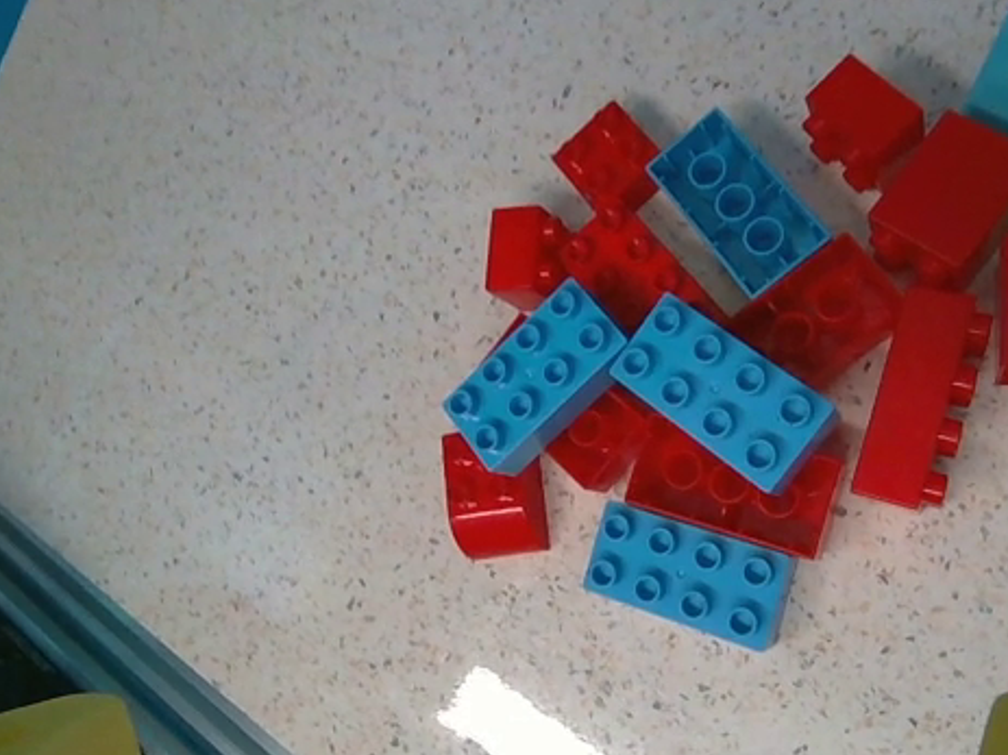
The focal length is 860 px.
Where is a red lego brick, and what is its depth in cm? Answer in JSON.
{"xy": [943, 333], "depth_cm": 24.2}
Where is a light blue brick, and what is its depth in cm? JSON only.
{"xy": [741, 205], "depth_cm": 28.9}
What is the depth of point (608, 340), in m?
0.272
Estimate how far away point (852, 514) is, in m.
0.275
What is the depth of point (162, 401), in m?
0.418
